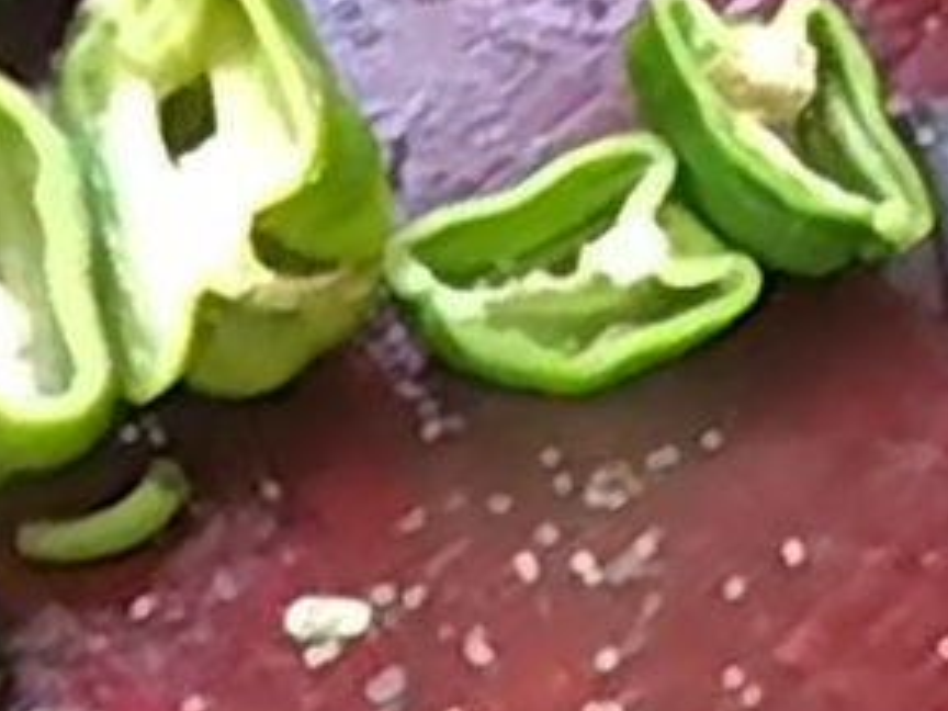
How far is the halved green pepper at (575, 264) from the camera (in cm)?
64.7
